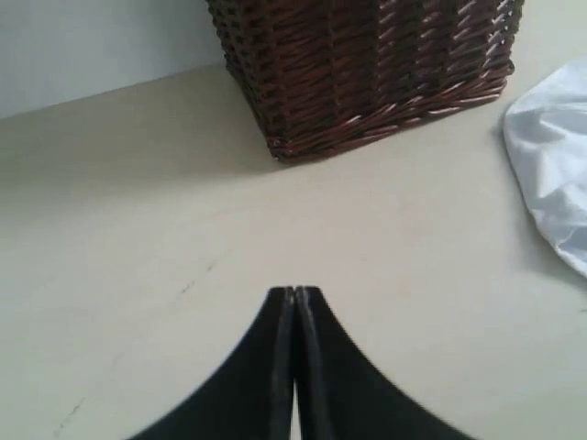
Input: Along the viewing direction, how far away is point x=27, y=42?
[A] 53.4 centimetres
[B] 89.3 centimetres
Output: A
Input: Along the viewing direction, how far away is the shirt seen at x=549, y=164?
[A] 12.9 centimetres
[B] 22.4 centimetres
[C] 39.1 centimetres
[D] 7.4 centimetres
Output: C
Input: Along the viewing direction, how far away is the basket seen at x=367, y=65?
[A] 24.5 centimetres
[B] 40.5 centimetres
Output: B
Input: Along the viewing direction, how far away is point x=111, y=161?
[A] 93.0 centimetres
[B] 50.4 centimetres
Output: B
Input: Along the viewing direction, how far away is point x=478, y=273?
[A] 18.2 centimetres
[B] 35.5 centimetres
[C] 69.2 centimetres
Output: B
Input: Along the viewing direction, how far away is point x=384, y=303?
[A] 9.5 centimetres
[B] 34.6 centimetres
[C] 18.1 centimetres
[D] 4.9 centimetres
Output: B
